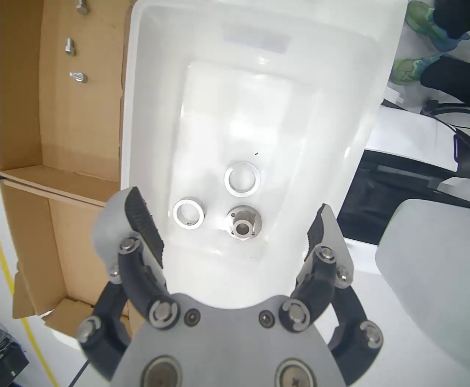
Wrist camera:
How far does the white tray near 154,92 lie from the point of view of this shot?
23.3cm
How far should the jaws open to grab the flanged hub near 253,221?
5.5cm
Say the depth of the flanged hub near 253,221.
25.4cm
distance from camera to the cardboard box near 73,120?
26.0cm
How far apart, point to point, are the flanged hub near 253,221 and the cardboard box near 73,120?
31.9cm
